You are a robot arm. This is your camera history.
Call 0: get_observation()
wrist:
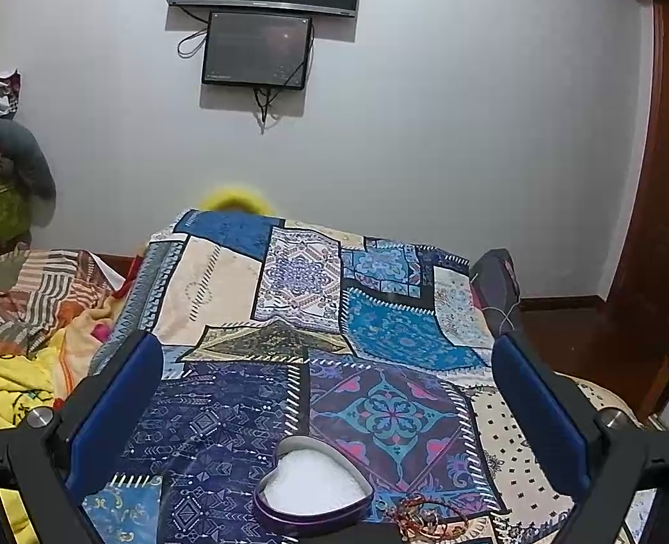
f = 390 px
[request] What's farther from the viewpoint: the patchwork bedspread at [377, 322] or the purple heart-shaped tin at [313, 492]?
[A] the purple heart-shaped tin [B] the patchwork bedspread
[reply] B
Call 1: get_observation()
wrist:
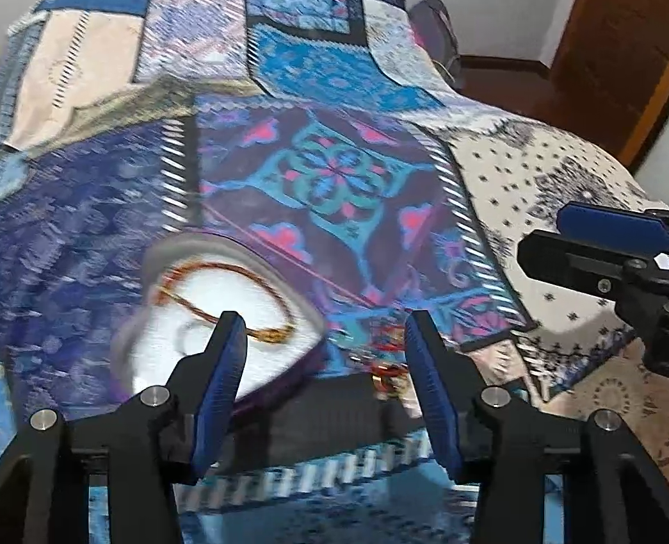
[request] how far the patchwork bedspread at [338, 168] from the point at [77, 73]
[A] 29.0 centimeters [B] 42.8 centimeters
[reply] B
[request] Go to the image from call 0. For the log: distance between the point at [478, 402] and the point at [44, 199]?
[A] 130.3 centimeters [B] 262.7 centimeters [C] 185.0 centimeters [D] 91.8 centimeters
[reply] C
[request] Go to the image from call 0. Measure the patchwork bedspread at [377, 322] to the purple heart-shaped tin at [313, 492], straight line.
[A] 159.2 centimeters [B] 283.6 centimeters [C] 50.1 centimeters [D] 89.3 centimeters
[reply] C
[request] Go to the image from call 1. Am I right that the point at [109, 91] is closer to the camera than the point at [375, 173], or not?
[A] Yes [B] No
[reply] B
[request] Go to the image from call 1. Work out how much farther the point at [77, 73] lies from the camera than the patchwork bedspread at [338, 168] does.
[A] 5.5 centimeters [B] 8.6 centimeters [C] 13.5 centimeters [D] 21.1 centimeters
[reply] C
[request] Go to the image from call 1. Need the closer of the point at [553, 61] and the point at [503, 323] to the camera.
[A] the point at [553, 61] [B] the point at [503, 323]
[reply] B
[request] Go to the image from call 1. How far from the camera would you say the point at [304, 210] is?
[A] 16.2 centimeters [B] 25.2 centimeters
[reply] B
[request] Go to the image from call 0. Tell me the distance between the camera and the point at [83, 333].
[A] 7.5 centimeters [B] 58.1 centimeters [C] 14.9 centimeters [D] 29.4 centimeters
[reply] B
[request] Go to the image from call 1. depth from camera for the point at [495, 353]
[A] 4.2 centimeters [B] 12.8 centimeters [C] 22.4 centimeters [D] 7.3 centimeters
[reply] C
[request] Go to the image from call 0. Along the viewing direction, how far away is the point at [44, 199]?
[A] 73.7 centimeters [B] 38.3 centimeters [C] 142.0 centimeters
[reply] C
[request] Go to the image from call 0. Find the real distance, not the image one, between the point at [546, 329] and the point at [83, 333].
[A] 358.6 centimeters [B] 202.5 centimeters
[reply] B
